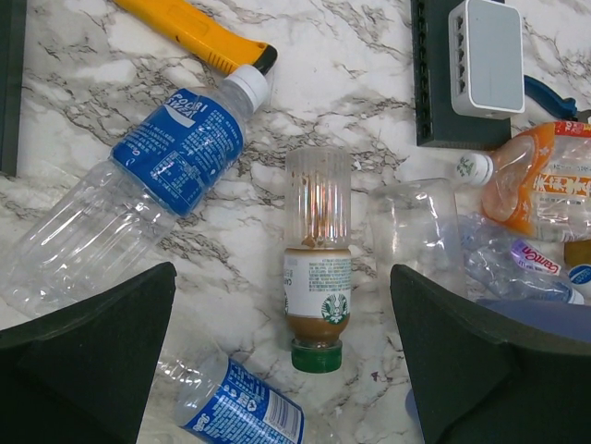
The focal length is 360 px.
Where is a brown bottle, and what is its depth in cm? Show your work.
Location: (317, 264)
Edge pixels: (317, 148), (317, 372)
Span in the image = 372 − 148 = 224 px
Actual span ≈ 16.8 cm
Depth = focal length × actual span ÷ span in the image = 360 × 16.8 ÷ 224 = 27.0 cm
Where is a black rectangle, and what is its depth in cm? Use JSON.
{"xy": [9, 129], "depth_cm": 23.3}
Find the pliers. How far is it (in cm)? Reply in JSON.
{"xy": [563, 108], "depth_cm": 40.7}
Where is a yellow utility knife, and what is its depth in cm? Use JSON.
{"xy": [177, 18], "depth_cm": 26.7}
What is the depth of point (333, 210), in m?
0.272
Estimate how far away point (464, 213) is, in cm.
37.4
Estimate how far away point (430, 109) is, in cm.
33.8
